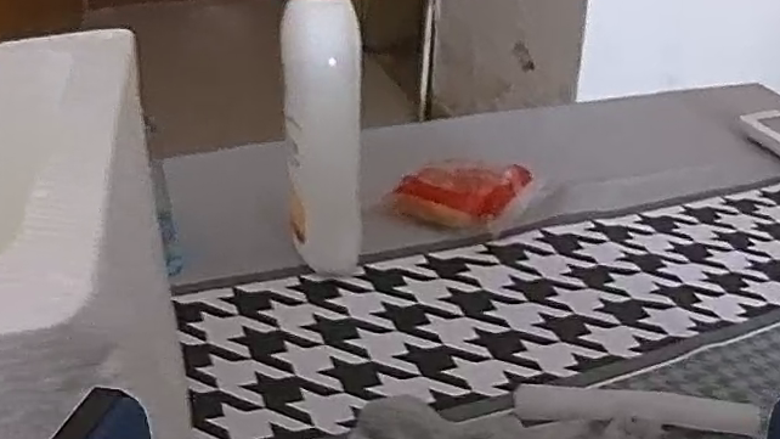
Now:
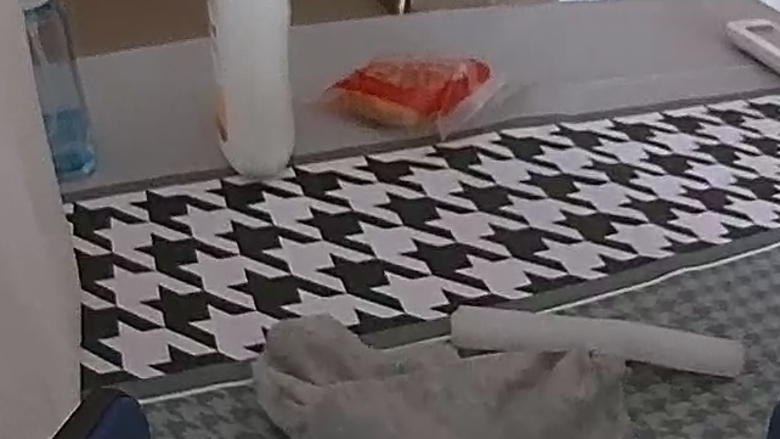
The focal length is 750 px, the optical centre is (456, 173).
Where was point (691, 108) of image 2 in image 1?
[710, 200]
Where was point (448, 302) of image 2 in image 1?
[509, 381]
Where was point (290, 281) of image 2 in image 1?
[371, 366]
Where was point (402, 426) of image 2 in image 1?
out of view
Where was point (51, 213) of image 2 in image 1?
[169, 311]
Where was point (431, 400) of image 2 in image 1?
out of view
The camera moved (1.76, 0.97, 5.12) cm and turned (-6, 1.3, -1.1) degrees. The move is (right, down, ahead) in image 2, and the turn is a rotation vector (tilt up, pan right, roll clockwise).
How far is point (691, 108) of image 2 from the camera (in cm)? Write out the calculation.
Match in image 1: (710, 200)
Lens distortion: too large to triangulate
Depth by eye ~ 44.1 cm
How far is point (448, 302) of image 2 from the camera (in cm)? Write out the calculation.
Match in image 1: (509, 381)
Lens distortion: small
With the camera's turn undone = (509, 381) rotated by (6, -1.3, 1.1) degrees = (488, 299)
Disparity in x = 488 - 448 = 40 px
Pixels from centre = 488 - 456 = 32 px
Depth = (focal length * move right - pixels from centre * move ahead) / disparity = (750 * 1.76 - 32 * 5.12) / 40 = (1320 - 163.84) / 40 = 1156.16 / 40 = 28.9 cm
